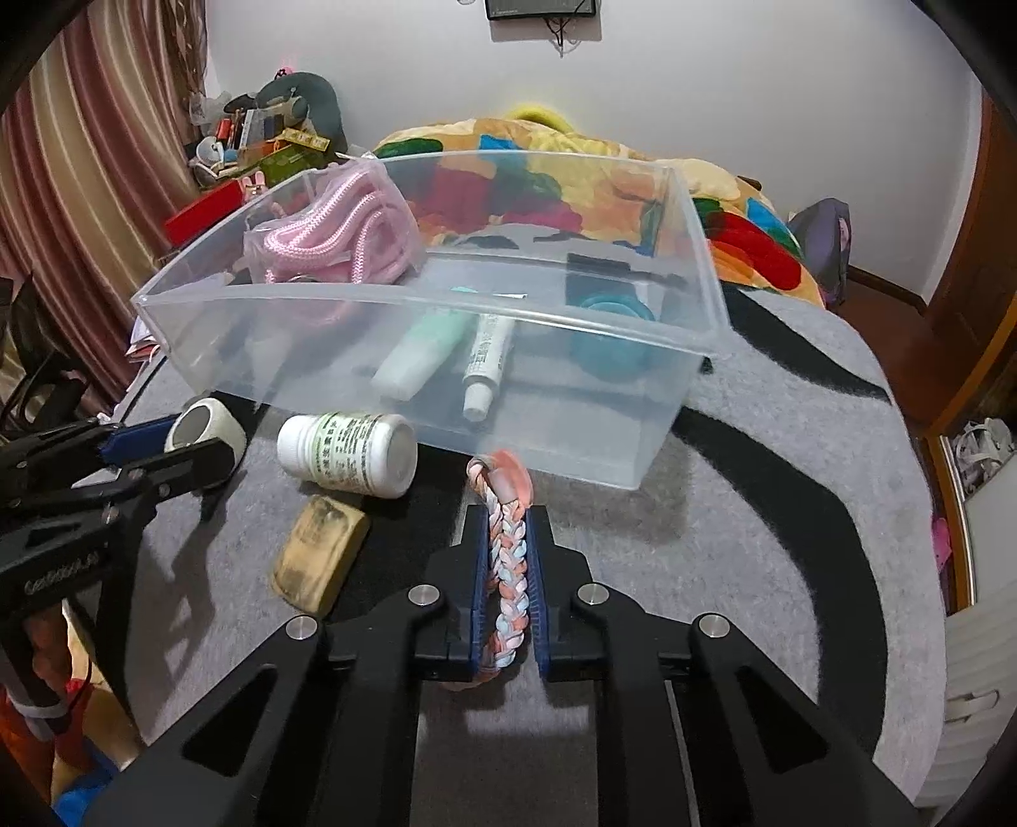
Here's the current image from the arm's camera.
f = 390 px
- If the white tape roll were shoved straight away from the mint tube at (419, 354), which way would it slide in the camera's view, right or left?
= left
- If the arm is centered on the white tube at (485, 362) and needs to be centered on the white tape roll, does it move left or right in the camera view?
= left
- In a swap of the white tube at (485, 362) and the tan block at (320, 553), is the white tube at (485, 362)'s trip across the image toward the right or left?
= left
- In the picture, is moving to the tan block at (320, 553) from the centre a move away from or towards the left edge?
= towards
